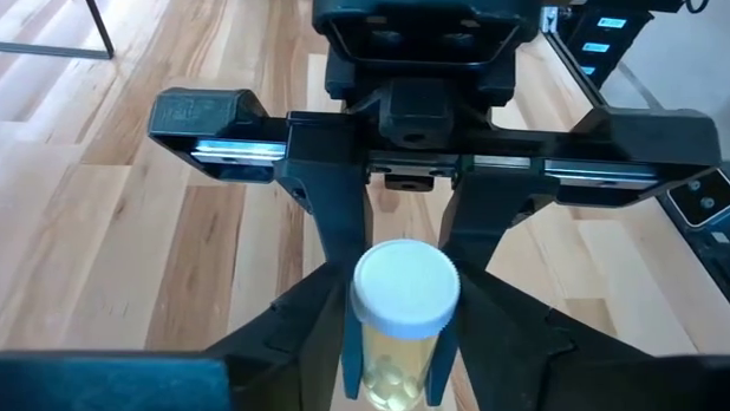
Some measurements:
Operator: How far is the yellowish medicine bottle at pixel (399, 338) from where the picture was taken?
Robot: About 9.0 cm
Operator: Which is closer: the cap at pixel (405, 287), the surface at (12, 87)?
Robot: The cap at pixel (405, 287)
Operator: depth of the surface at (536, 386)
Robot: About 6.1 cm
